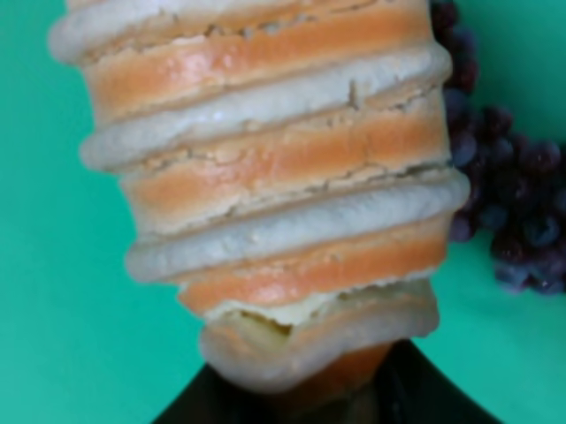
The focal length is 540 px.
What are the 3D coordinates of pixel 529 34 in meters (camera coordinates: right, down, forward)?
(0.133, -0.094, 0.292)

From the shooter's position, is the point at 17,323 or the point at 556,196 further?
the point at 17,323

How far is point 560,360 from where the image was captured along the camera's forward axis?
1.034 feet

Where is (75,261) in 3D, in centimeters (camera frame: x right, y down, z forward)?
(-11.9, 3.0, 31.1)

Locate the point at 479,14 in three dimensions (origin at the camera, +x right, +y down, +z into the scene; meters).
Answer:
(0.106, -0.104, 0.292)

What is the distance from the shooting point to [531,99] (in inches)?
11.63

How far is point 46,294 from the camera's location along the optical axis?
31.3 centimetres

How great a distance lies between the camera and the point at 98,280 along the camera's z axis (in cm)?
31.2

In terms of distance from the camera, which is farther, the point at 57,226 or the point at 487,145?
the point at 57,226

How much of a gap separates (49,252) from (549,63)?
29.7 cm

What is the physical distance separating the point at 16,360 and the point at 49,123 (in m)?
0.140

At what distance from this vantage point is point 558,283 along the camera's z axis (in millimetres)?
280

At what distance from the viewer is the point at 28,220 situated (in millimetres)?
309

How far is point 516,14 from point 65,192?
0.266 metres

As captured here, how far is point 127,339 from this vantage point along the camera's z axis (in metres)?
0.316

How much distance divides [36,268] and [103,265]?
0.038m

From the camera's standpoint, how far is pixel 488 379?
0.317 m

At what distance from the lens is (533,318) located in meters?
0.313

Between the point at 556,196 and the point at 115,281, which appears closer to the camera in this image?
the point at 556,196

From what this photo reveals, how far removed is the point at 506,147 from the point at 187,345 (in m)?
0.207

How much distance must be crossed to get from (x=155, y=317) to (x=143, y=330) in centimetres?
1.0
